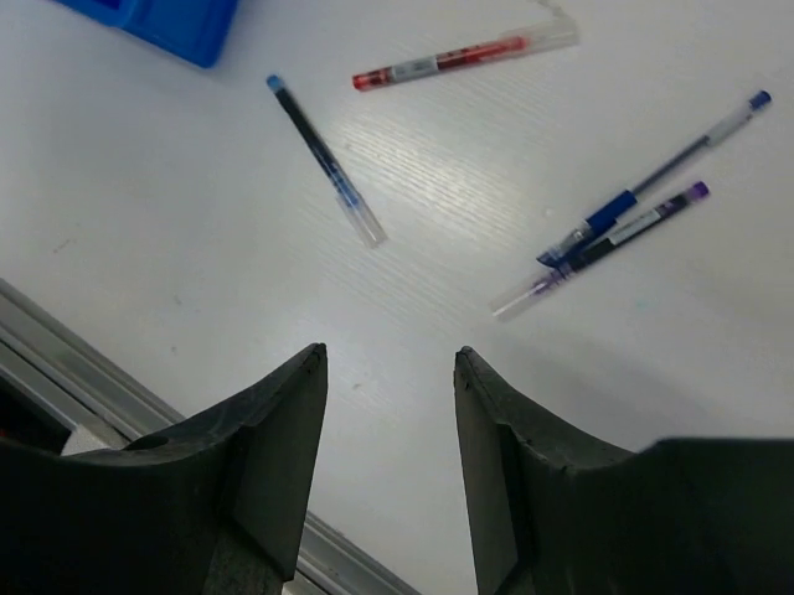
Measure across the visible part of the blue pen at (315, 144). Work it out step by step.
Real span ~ 14.2 cm
Edges: (272, 76), (378, 244)
Span in pixels = sqrt((378 - 272)**2 + (244 - 76)**2) = 199 px
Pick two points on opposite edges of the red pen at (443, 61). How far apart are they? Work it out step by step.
Real span ~ 14.3 cm
Edges: (354, 84), (577, 28)
Span in pixels = sqrt((577 - 354)**2 + (84 - 28)**2) = 230 px
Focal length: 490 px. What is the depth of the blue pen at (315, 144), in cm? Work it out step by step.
Depth = focal length * real span / span in pixels = 490 * 14.2 / 199 = 35.0 cm
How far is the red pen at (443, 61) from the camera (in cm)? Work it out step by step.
Depth = focal length * real span / span in pixels = 490 * 14.3 / 230 = 30.5 cm
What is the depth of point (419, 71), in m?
0.312
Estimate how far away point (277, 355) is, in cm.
36.7
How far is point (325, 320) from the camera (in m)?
0.352
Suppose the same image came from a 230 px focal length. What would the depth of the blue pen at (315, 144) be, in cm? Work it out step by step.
Depth = focal length * real span / span in pixels = 230 * 14.2 / 199 = 16.4 cm
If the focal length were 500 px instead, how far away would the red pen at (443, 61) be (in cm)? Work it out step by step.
Depth = focal length * real span / span in pixels = 500 * 14.3 / 230 = 31.1 cm
